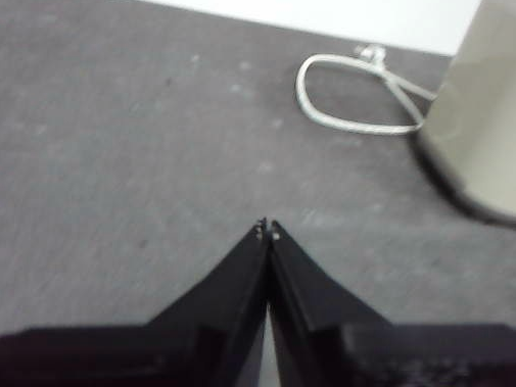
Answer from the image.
measured fingertip distance to the toaster at pixel [515, 111]: 307 mm
